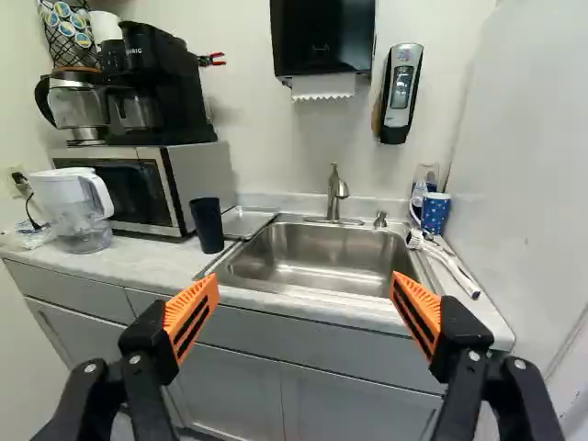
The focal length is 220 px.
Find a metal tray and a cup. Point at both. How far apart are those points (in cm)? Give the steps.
Metal tray: at (243, 222), depth ≈ 95.6 cm
Cup: at (205, 209), depth ≈ 64.1 cm
Offset in the image plane ≈ 4.2 cm
Depth offset = 95.6 - 64.1 = 31.5 cm
Total distance = sqrt(offset in the image plane^2 + depth offset^2) = sqrt(4.2^2 + 31.5^2) = 31.8 cm
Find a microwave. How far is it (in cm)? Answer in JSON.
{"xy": [152, 181], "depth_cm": 69.4}
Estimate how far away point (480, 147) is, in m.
0.606
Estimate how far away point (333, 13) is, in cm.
58.5
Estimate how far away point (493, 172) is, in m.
0.530
